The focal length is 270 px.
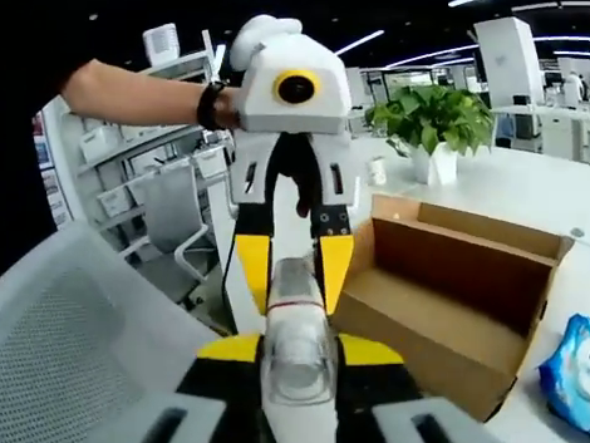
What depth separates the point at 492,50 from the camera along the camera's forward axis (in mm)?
3190

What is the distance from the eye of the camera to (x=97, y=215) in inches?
72.26

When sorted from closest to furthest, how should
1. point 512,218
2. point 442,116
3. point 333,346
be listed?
point 333,346 < point 512,218 < point 442,116

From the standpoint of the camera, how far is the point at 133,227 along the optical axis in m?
2.103

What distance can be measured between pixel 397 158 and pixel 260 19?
1.028 meters

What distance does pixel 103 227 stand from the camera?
5.830 ft

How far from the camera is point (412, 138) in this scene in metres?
0.632

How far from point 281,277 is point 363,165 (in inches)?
40.25

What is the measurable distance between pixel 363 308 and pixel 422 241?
0.487ft

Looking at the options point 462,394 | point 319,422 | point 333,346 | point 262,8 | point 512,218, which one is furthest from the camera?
point 262,8

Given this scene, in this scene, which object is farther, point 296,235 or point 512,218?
point 296,235

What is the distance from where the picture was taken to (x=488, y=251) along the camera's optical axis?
0.249m

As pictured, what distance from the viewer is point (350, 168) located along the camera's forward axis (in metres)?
0.179

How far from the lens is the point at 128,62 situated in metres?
2.829

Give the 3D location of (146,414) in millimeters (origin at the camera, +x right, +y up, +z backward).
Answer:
(-40, -52, -48)

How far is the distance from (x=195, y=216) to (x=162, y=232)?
28.3 cm

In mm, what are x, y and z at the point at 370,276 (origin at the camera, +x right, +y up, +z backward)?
(121, -89, -406)

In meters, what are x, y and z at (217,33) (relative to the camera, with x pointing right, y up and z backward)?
(-1.170, 2.795, -3.091)

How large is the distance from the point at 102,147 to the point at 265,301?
2.235 meters

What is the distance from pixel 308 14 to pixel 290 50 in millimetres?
4390

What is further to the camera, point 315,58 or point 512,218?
point 512,218

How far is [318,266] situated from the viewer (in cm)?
16.1

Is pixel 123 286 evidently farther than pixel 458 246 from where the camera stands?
No
